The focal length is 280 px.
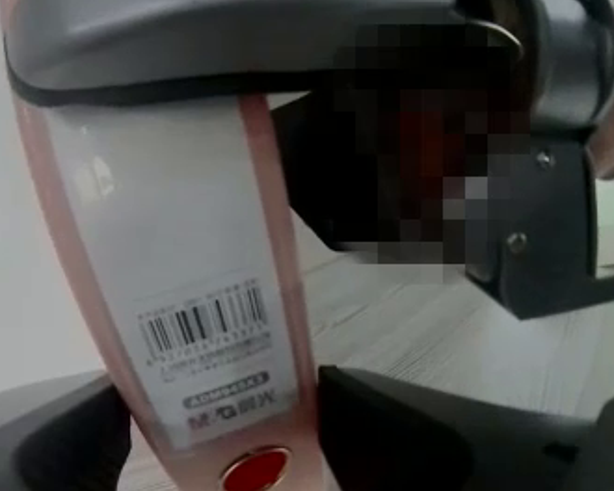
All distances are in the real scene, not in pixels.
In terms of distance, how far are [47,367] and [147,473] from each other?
0.820ft

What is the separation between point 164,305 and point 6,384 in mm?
416

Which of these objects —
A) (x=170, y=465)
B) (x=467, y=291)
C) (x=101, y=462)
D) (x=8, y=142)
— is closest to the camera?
(x=101, y=462)

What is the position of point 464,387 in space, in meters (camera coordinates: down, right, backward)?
(0.110, 0.130, -0.211)

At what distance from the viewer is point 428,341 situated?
27.0 centimetres

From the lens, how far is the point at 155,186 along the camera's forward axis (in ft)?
0.193

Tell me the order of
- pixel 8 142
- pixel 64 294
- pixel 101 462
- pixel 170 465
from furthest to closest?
pixel 64 294
pixel 8 142
pixel 170 465
pixel 101 462

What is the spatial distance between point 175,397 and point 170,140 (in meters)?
0.075

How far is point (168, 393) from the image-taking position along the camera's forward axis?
0.072 meters

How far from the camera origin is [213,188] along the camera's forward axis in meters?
0.065

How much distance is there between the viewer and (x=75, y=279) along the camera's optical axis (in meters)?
0.056

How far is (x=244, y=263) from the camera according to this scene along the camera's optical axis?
0.074 metres

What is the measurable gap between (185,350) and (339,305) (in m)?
0.292

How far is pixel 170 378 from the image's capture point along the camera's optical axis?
0.071 m

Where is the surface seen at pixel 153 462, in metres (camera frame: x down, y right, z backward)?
(0.162, -0.100, -0.154)

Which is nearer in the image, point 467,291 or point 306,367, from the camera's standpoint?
point 306,367

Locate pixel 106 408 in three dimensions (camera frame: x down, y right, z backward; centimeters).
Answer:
(4.6, -5.1, -5.7)

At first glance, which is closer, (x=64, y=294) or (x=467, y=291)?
(x=64, y=294)

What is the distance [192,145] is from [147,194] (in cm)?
1.6

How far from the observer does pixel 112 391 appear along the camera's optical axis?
61mm

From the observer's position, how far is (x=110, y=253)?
0.058 metres
